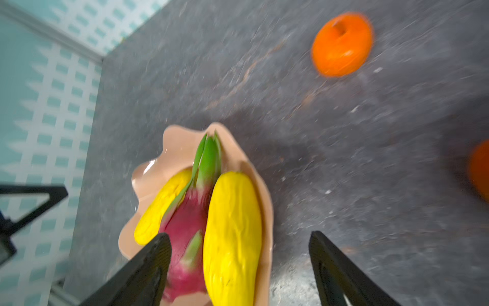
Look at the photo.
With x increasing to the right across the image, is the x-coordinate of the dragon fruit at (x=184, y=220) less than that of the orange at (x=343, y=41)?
yes
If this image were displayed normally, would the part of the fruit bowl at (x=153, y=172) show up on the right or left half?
left
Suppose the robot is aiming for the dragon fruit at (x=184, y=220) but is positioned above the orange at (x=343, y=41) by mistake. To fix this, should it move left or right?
left
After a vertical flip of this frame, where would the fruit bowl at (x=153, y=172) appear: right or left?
left
